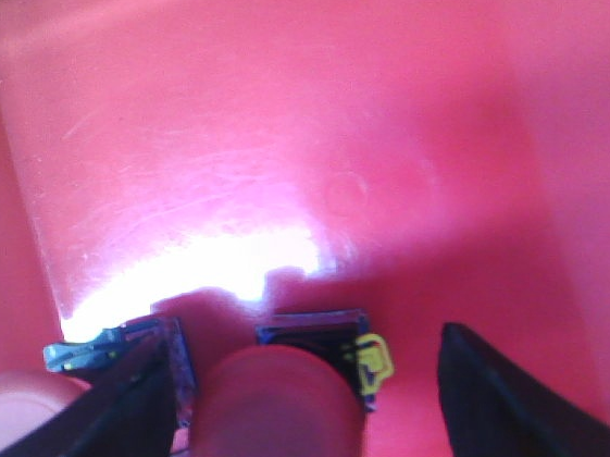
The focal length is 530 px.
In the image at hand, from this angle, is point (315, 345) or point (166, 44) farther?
point (166, 44)

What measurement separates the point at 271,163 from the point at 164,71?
0.168 ft

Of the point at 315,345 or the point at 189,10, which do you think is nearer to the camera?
the point at 315,345

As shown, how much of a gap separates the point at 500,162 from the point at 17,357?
0.175 m

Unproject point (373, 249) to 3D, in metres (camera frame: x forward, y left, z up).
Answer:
(0.186, -0.024, -0.007)

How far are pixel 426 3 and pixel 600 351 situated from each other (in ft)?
0.426

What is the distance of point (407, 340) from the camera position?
0.608 ft

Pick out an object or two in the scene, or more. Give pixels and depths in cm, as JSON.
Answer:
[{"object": "red button", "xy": [275, 421], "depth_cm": 11.2}, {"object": "glossy red tray", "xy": [283, 141], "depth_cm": 18.9}]

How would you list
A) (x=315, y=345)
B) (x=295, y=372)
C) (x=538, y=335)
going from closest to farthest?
(x=295, y=372)
(x=315, y=345)
(x=538, y=335)

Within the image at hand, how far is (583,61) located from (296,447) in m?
0.153

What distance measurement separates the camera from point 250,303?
0.623ft

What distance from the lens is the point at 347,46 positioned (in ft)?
0.611

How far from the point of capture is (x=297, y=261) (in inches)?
7.42

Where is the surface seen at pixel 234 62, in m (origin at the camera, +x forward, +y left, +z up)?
(0.190, 0.025, 0.059)

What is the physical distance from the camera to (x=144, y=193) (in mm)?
193

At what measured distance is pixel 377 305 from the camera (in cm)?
18.6

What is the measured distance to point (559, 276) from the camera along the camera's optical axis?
0.180m

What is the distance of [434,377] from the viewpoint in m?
0.184
